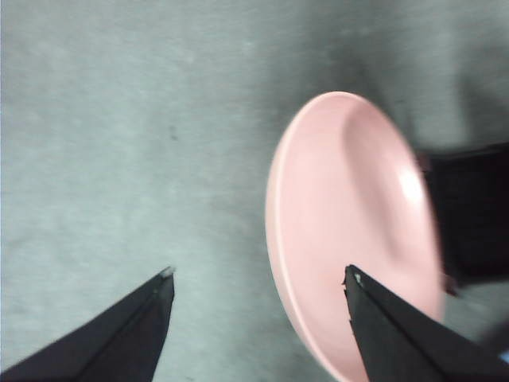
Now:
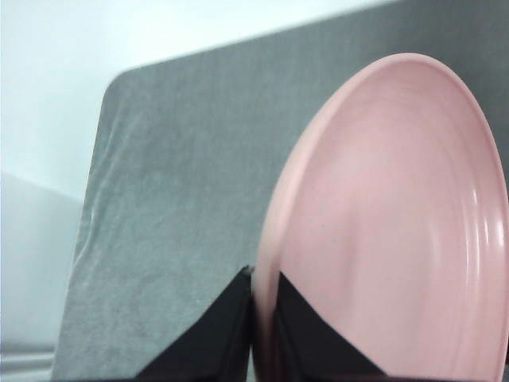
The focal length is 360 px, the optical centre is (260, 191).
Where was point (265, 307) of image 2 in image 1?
moved
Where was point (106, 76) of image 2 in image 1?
out of view
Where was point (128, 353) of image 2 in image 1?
[3, 334]
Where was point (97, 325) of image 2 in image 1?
out of view
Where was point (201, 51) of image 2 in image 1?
out of view
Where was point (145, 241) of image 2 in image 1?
[4, 198]
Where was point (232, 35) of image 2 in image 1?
out of view
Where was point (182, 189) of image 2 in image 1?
[43, 127]
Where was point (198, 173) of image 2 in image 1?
[62, 105]
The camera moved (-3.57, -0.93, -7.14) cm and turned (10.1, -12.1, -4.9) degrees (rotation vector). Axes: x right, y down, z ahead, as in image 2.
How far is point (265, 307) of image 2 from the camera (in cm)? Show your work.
Match in image 1: it moved, so can't triangulate
Depth: about 9.8 cm
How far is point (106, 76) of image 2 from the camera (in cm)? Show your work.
Match in image 1: out of view, so can't triangulate
Depth: about 69.0 cm
